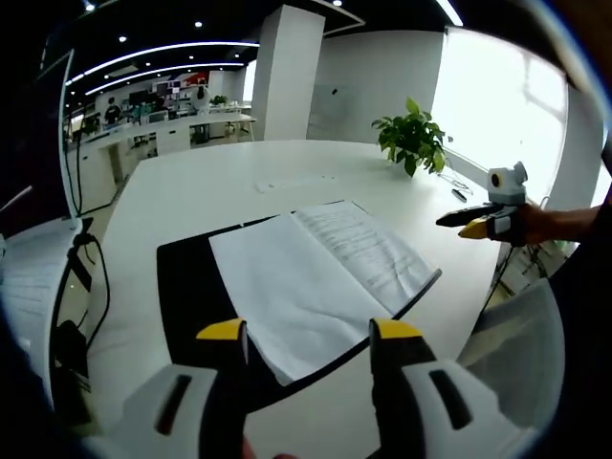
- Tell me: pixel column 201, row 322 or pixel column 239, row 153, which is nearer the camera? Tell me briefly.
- Pixel column 201, row 322, by the look of it.
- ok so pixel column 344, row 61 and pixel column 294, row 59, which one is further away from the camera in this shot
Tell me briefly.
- Pixel column 344, row 61 is further away.
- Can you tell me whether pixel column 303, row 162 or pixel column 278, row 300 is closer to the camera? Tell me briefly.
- Pixel column 278, row 300 sits closer.
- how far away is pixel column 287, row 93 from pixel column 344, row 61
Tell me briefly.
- About 124.6 centimeters apart.
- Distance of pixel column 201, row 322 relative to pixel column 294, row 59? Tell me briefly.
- 308.3 centimeters
